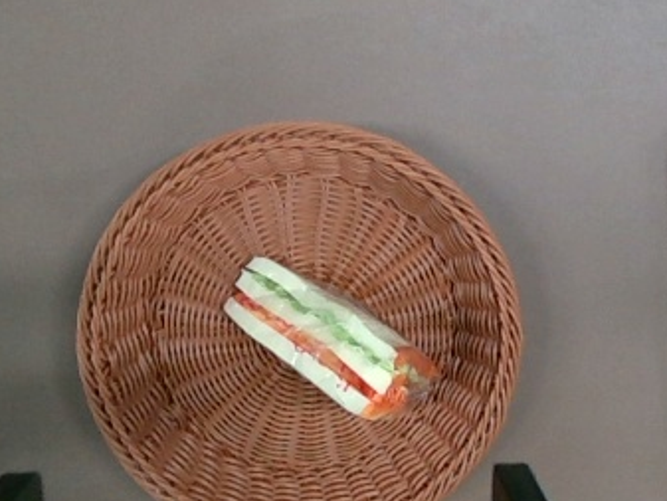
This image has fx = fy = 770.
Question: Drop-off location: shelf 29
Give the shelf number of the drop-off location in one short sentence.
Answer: The drop-off location is shelf 29.

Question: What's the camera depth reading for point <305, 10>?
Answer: Around 20.6 inches

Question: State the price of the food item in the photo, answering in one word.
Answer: Unknown

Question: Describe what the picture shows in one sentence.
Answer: A wrapped sandwich with green and orange-red fillings lies in a round brown wicker basket on a plain grey surface.

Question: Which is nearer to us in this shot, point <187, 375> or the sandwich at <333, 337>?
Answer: The sandwich at <333, 337>

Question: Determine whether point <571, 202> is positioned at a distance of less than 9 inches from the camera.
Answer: No

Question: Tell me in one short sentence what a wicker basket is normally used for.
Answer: It is normally used for holding or carrying things such as food.

